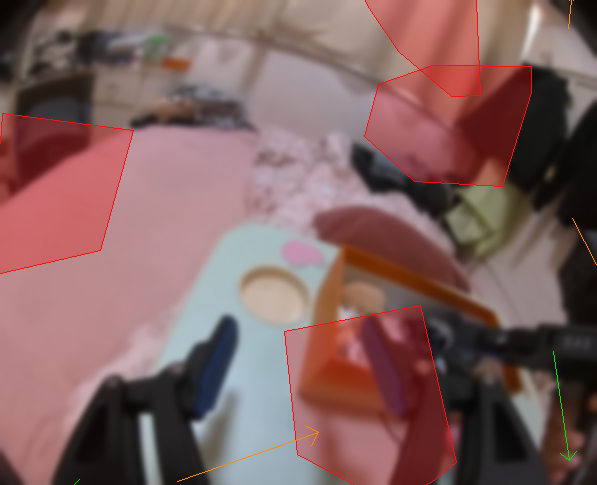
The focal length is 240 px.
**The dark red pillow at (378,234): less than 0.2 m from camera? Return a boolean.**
False

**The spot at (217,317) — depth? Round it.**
Approx. 0.20 m

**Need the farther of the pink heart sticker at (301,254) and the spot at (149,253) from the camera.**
The spot at (149,253)

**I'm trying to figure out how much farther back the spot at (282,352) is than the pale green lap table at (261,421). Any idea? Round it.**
Approx. 0.05 m

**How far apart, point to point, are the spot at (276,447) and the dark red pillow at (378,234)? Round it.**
Approx. 0.34 m

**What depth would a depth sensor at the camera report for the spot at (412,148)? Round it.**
Approx. 1.25 m

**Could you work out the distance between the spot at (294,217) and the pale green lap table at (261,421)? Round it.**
Approx. 0.45 m

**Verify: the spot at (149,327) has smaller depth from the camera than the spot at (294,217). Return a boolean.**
True

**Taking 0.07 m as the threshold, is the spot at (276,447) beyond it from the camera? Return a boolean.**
True

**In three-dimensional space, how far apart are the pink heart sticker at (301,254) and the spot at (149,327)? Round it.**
Approx. 0.21 m

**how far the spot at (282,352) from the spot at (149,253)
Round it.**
Approx. 0.36 m

